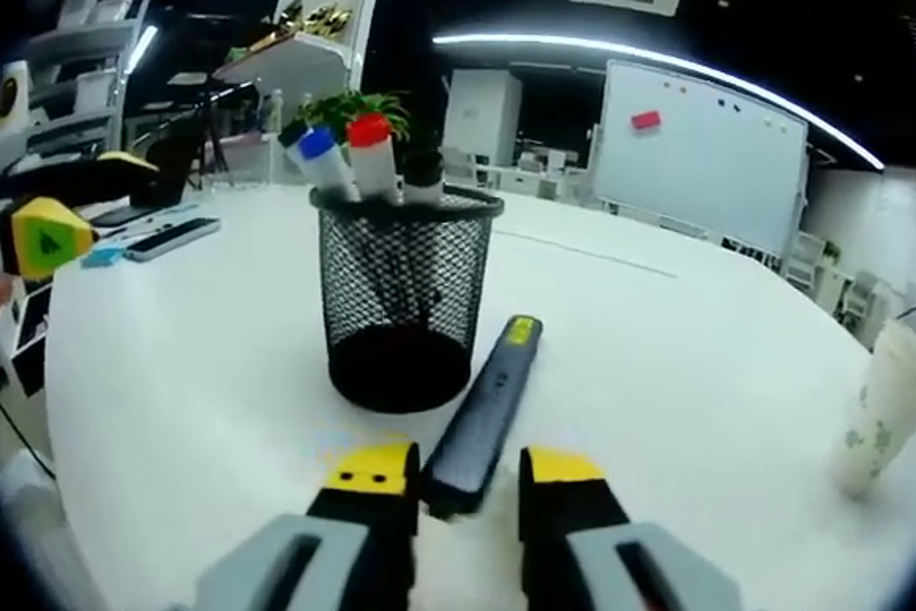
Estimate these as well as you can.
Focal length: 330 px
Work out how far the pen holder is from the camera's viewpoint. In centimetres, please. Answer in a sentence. The photo places the pen holder at a depth of 12 cm.
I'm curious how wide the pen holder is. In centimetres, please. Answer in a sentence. Measured across, the pen holder comes to 7 cm.
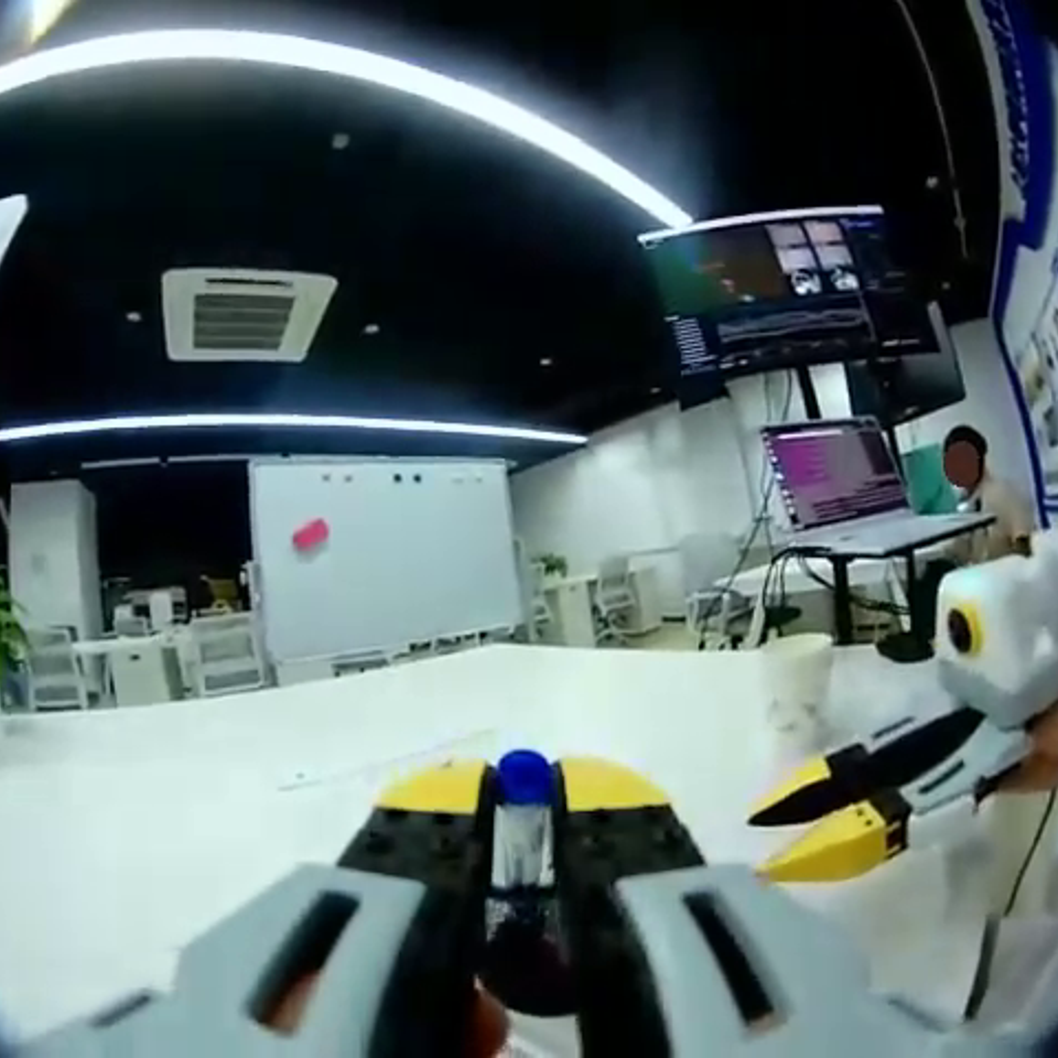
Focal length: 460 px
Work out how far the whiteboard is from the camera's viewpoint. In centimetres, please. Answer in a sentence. The photo places the whiteboard at a depth of 143 cm.
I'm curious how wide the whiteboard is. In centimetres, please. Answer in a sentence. Measured across, the whiteboard comes to 58 cm.
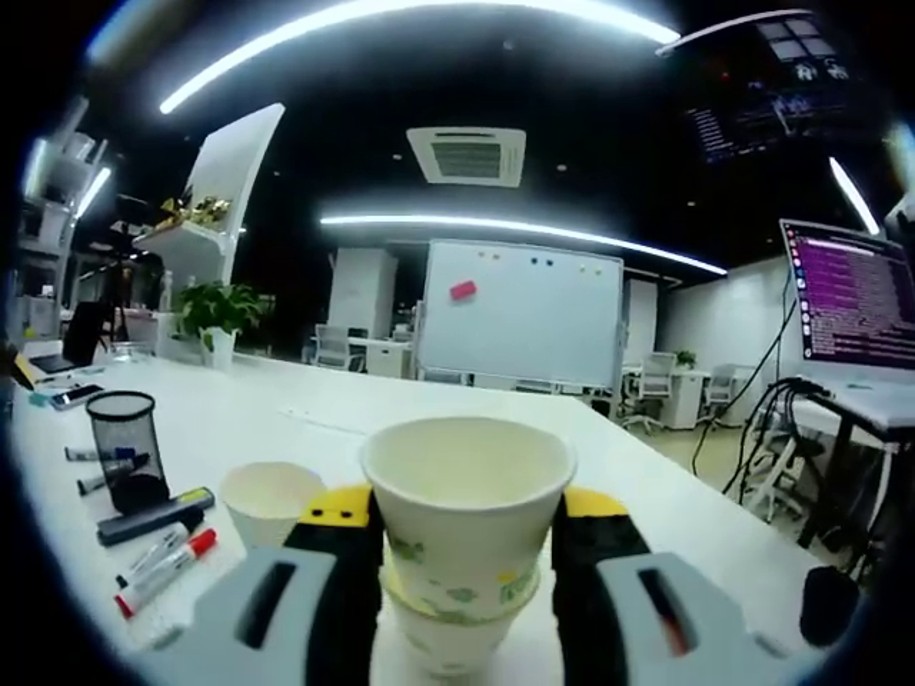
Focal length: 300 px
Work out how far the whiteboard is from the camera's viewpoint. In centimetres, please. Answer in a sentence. The photo places the whiteboard at a depth of 128 cm.
